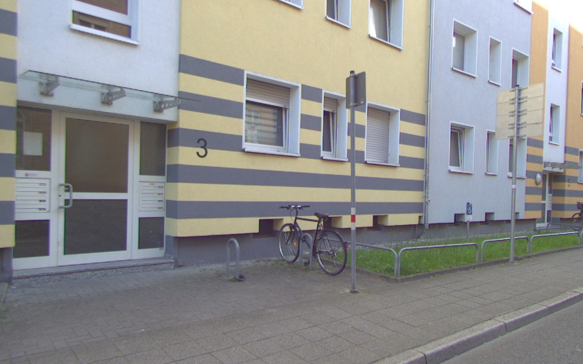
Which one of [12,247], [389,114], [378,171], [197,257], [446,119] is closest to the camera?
[12,247]

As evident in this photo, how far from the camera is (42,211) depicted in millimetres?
5860

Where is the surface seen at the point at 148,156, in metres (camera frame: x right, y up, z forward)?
(-2.26, 0.39, 6.73)

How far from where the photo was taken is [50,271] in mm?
5580

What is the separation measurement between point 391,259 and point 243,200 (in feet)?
9.05

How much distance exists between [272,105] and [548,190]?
13246 mm

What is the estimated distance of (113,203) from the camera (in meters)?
6.40

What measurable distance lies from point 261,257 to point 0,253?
152 inches

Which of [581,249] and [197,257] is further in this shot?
[581,249]

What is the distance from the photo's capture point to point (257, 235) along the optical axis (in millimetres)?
7869

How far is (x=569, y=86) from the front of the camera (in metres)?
16.2

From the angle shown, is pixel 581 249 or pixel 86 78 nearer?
pixel 86 78

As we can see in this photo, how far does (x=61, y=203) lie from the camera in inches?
235

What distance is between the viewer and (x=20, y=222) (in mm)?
5743

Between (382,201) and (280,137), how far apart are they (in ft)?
9.76

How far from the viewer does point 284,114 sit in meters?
8.41

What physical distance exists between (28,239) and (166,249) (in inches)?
75.7

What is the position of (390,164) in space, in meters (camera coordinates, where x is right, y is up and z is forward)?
(2.39, 0.40, 9.94)

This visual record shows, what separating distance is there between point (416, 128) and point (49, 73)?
26.5ft

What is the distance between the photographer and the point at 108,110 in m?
6.02

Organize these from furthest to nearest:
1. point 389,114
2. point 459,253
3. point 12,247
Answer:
point 389,114 → point 459,253 → point 12,247

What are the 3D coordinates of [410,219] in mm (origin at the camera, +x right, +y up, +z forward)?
(3046, -916, 10451)

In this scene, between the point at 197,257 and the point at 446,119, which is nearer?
the point at 197,257
